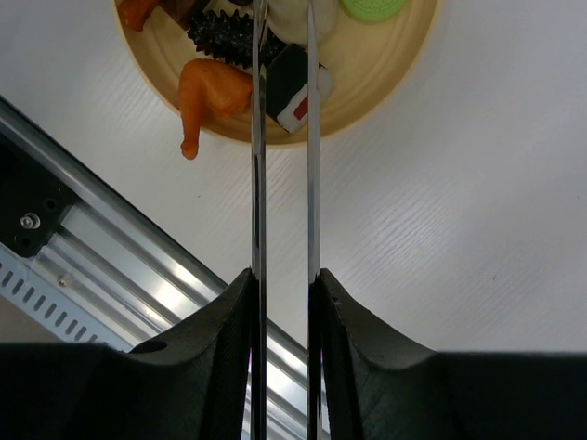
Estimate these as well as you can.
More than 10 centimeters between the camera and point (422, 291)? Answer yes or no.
Yes.
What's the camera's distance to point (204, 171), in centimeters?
Roughly 27.0 centimeters.
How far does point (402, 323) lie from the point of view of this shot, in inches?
Roughly 11.3 inches.
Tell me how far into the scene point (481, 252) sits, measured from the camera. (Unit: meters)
Roughly 0.269 meters.
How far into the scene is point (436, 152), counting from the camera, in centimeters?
Roughly 25.4 centimeters.
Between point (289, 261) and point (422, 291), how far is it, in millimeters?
Roughly 105 millimeters.
